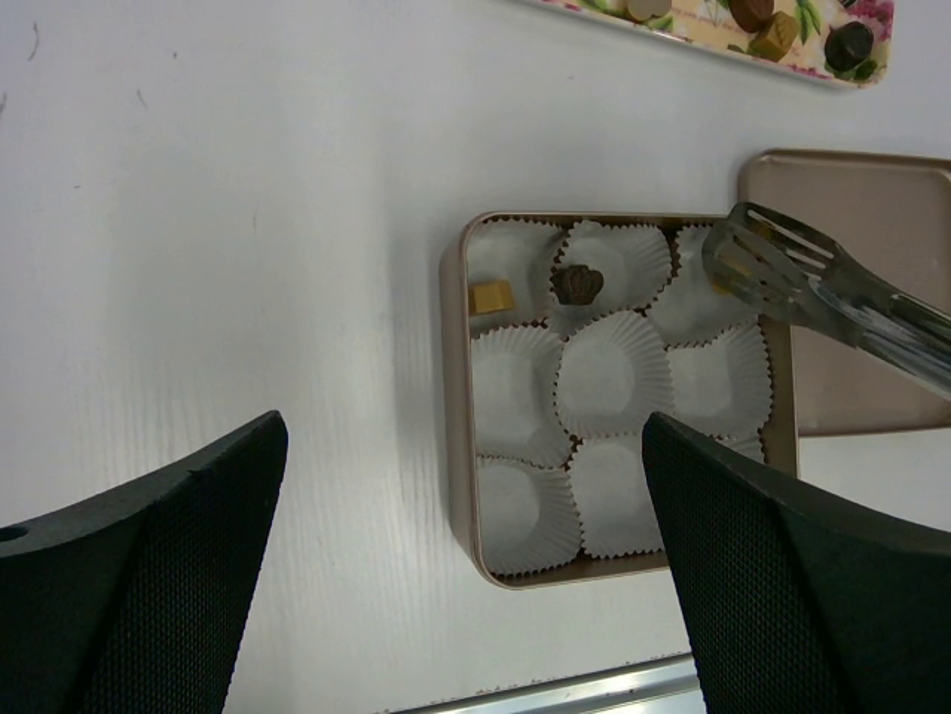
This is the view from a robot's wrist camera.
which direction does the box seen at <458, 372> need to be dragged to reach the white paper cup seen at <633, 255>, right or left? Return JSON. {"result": "right"}
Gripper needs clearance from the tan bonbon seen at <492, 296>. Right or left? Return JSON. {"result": "left"}
